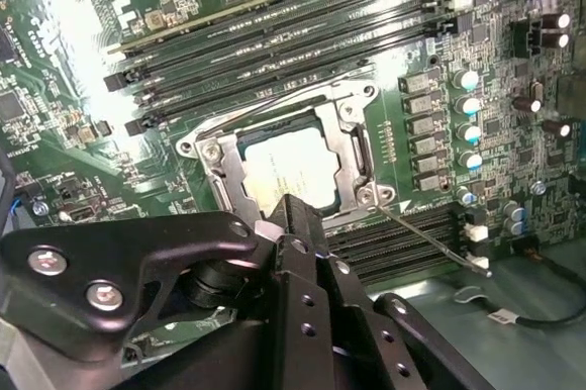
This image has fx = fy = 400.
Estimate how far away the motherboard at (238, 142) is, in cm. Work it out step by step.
Physical span: about 30.3 cm
Endpoints: (1, 142), (579, 142)
Span in pixels = 579 - 1 = 578 px
Depth = focal length * physical span / span in pixels = 400 * 30.3 / 578 = 21.0 cm
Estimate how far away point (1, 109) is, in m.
0.194
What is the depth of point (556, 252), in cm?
23.6
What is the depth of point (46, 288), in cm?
6.5
